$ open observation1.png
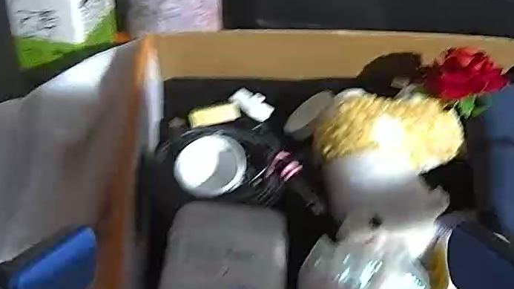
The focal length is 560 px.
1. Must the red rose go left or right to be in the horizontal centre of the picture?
Left
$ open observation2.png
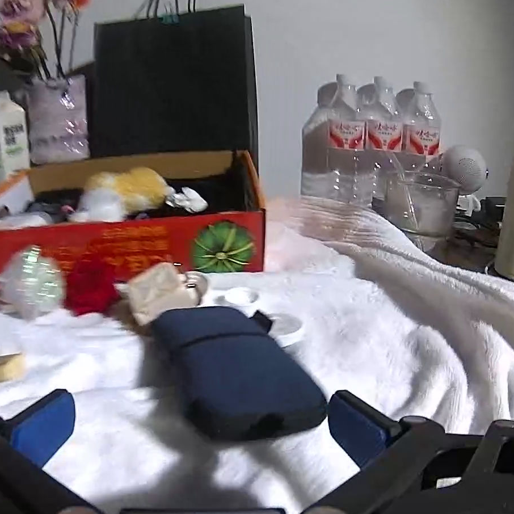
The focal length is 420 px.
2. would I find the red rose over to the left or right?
Left
